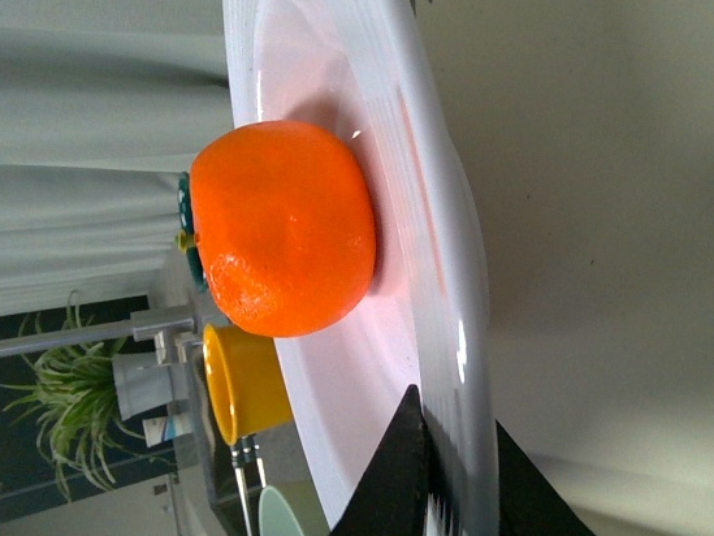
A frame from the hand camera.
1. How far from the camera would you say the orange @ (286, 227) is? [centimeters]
14.2 cm.
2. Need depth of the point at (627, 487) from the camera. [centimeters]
12.6 cm.
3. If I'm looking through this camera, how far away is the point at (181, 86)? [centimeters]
39.9 cm.
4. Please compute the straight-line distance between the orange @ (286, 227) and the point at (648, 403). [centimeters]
10.1 cm.
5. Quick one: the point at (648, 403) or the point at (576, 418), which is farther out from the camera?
The point at (576, 418).
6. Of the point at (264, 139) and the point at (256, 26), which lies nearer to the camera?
The point at (264, 139).
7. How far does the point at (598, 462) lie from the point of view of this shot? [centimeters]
13.3 cm.
